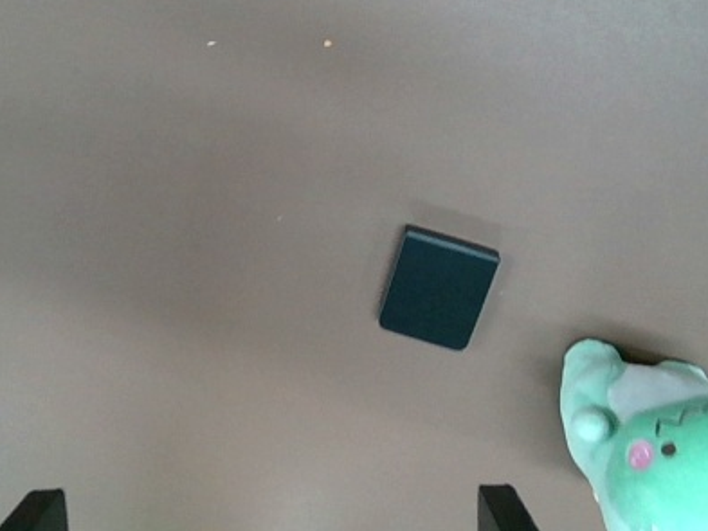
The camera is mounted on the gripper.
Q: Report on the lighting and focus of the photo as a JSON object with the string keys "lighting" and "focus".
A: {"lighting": "soft and uneven, with faint shadows", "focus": "slightly soft"}
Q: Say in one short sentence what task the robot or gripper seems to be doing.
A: The open gripper seems to be positioned above some objects, perhaps getting ready to pick one up.
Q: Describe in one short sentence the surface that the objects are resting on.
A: The objects rest on a plain, smooth, greyish-brown surface with a few tiny specks on it.
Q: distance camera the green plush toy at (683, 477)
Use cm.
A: 38.6
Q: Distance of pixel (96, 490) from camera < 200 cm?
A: yes
